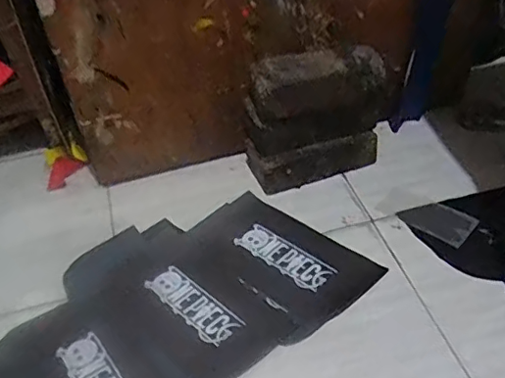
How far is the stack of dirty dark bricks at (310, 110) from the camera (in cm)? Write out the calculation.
Endpoints: (244, 101), (392, 100)
Real span ≈ 24.9 cm
Span in pixels = sqrt((392 - 244)^2 + (101 - 100)^2) = 148 px
Focal length ≈ 550 px
Depth = focal length * real span / span in pixels = 550 * 24.9 / 148 = 92.5 cm
